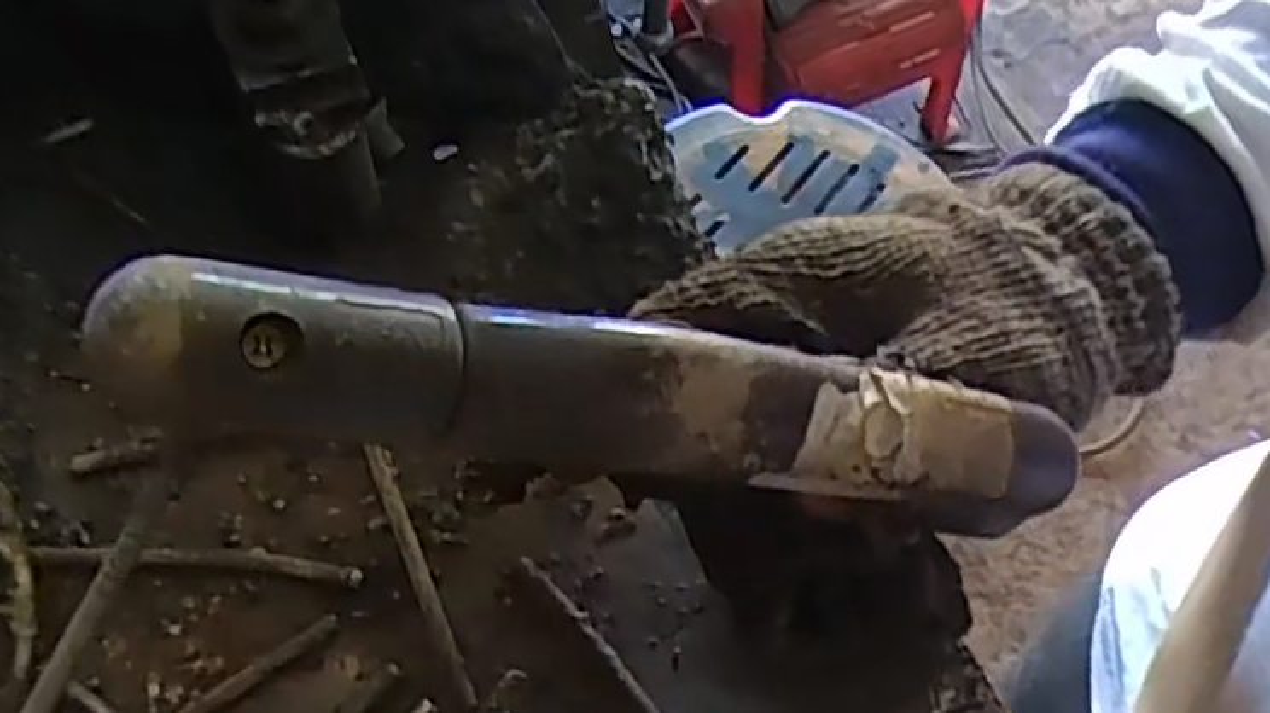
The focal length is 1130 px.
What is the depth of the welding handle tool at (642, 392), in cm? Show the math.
Opposite edges: (80, 330), (1080, 473)
Physical size across the line of sight ≈ 17.1 cm
Apparent size = sqrt((1080 - 80)^2 + (473 - 330)^2) = 1010 px
Distance from the camera = focal length * physical size / apparent size = 1130 * 17.1 / 1010 = 19.1 cm
